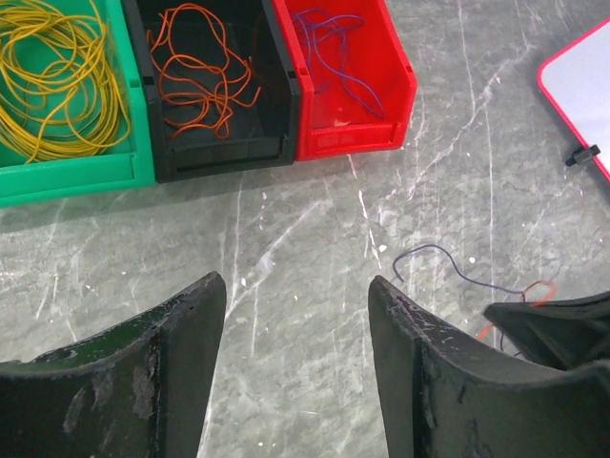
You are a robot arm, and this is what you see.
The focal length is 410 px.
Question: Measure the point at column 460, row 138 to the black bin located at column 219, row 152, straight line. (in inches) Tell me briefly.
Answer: About 12.0 inches, straight-line.

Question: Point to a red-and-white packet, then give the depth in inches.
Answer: I don't see a red-and-white packet.

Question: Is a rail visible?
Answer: no

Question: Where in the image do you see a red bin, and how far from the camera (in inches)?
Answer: column 353, row 139, 15.3 inches

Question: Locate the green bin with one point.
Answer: column 51, row 177

